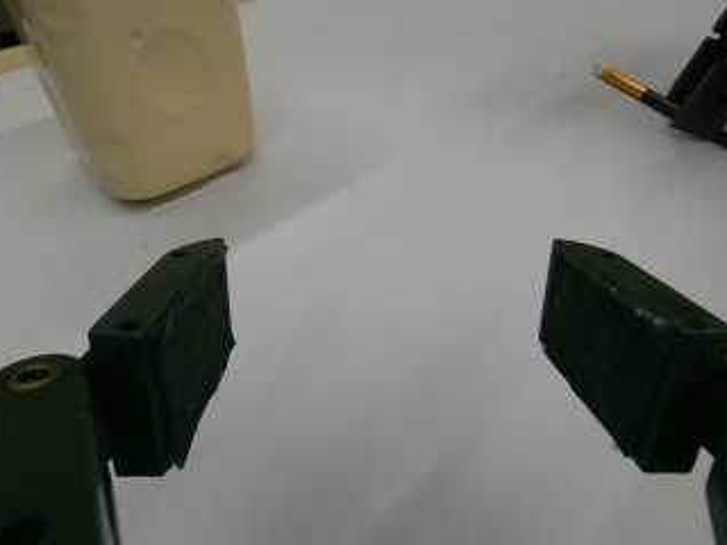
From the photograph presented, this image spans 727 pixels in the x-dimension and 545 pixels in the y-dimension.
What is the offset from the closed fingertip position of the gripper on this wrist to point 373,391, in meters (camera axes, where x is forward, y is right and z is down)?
(0.067, 0.000, 0.047)

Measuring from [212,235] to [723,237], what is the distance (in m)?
0.240

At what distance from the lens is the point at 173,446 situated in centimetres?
7.5

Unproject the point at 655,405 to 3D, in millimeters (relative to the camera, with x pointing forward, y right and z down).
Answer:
(76, 45, 21)

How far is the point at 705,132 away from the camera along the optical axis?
0.284 meters

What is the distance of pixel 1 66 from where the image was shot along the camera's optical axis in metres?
0.387

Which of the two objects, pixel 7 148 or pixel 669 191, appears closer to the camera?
pixel 669 191

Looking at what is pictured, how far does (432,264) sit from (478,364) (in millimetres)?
53

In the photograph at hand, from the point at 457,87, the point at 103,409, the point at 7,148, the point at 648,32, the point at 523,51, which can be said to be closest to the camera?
the point at 103,409

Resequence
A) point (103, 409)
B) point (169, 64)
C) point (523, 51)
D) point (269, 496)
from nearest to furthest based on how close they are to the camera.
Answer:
point (103, 409)
point (269, 496)
point (169, 64)
point (523, 51)

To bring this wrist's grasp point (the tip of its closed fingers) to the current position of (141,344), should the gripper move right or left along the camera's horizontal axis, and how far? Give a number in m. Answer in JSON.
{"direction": "left", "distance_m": 0.034}

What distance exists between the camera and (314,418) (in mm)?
167

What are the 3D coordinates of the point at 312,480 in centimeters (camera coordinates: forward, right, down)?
(15.3, -1.6, 6.5)

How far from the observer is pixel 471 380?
0.586 feet

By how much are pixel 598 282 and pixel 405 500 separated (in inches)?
3.80

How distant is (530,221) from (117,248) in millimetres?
194

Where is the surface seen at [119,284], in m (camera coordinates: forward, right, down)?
(0.207, -0.103, 0.005)

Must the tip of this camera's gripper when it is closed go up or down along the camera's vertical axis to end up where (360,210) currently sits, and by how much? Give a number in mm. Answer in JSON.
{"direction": "up", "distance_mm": 26}

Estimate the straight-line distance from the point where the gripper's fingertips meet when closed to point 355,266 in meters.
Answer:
0.109

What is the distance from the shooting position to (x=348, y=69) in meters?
0.348

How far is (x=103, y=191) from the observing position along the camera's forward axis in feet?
0.820

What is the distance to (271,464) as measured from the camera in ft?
0.513

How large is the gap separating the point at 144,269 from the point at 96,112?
0.067m

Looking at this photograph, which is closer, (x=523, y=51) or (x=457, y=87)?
(x=457, y=87)

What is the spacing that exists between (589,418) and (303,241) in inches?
5.35

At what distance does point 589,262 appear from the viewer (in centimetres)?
9.3

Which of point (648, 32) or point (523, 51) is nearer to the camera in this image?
point (523, 51)
